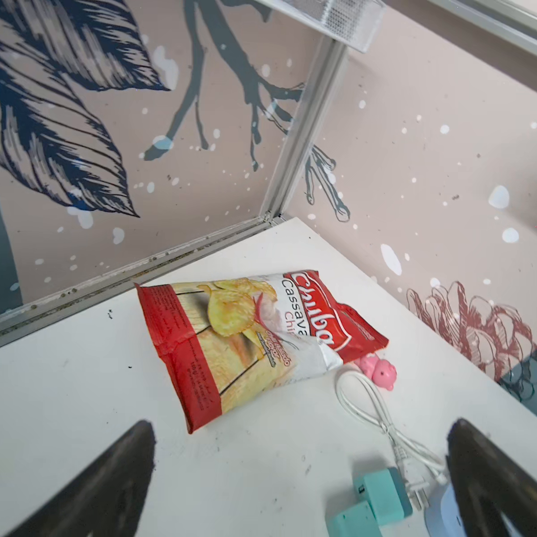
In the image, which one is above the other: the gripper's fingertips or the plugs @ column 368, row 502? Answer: The gripper's fingertips
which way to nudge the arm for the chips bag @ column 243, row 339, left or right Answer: Left
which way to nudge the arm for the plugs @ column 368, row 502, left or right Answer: Right
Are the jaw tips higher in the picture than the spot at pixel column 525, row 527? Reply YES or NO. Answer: YES
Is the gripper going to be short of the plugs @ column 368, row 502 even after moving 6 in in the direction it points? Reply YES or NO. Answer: NO
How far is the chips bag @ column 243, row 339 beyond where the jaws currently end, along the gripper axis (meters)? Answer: 0.193 m
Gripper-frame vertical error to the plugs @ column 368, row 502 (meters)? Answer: Down: 0.245 m
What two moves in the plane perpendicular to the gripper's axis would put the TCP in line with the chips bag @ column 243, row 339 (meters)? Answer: Left: 0.056 m and down: 0.126 m
